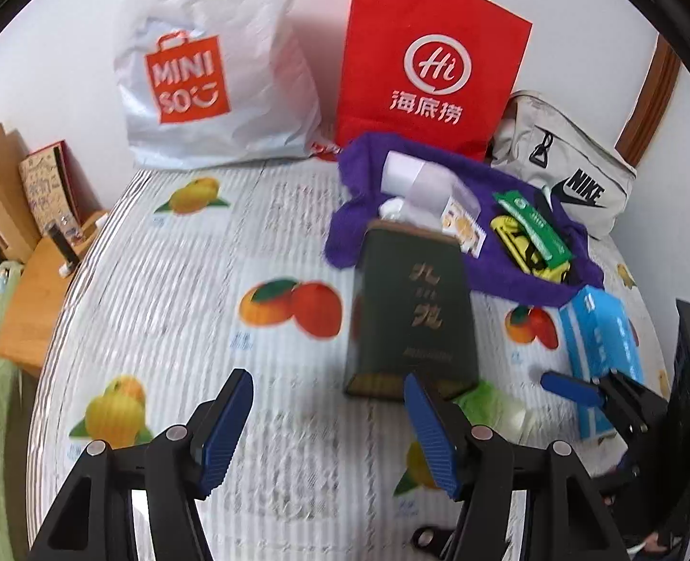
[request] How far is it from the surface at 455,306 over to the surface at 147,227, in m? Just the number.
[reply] 0.301
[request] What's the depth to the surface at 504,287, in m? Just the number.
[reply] 0.266
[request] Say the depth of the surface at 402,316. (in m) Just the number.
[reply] 0.172
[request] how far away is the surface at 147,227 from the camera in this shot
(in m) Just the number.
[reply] 0.259
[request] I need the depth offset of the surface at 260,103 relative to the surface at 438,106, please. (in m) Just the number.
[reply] -0.075
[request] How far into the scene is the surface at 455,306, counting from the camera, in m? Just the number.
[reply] 0.183
